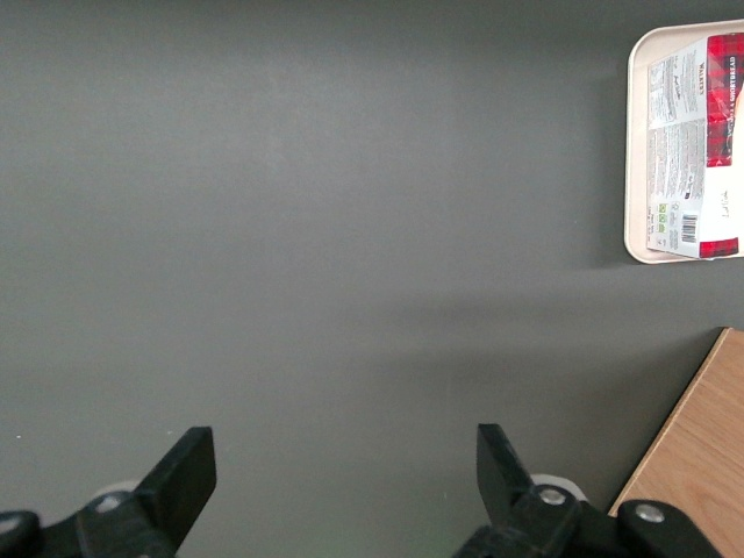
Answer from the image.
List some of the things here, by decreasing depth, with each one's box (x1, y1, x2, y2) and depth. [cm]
1. white plastic tray: [624, 20, 744, 264], 50.7 cm
2. red plaid food package: [646, 33, 744, 258], 45.4 cm

